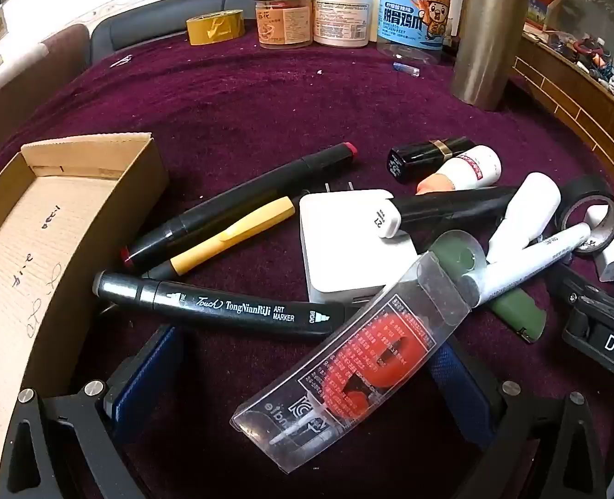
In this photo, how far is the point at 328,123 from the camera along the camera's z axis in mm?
195

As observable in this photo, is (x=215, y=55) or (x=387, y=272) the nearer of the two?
(x=387, y=272)

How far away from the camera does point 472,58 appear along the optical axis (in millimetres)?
197

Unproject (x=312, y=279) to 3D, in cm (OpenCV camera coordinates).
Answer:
(0.2, 1.1, 9.9)

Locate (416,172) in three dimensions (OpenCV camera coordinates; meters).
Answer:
(0.064, -0.045, 0.153)

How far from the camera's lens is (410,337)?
0.281 feet

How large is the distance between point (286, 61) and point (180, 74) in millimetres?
132

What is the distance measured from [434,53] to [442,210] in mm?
317

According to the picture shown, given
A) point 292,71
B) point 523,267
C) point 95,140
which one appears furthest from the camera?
point 292,71

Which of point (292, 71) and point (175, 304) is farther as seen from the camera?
point (292, 71)

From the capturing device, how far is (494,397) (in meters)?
0.061

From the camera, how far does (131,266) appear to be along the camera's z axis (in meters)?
0.118

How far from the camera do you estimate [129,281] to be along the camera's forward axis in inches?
4.05

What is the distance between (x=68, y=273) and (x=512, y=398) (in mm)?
167

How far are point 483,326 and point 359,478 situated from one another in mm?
85

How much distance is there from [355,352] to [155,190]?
0.452 ft

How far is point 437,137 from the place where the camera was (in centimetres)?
19.2

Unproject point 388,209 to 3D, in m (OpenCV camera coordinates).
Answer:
(0.031, -0.015, 0.103)

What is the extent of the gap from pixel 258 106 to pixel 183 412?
8.65 inches

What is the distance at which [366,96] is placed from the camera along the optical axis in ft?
0.739

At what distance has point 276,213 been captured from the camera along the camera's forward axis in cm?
13.8

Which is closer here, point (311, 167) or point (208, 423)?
point (208, 423)

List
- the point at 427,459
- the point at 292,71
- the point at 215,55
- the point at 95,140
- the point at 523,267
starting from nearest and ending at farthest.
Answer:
the point at 427,459
the point at 523,267
the point at 95,140
the point at 292,71
the point at 215,55
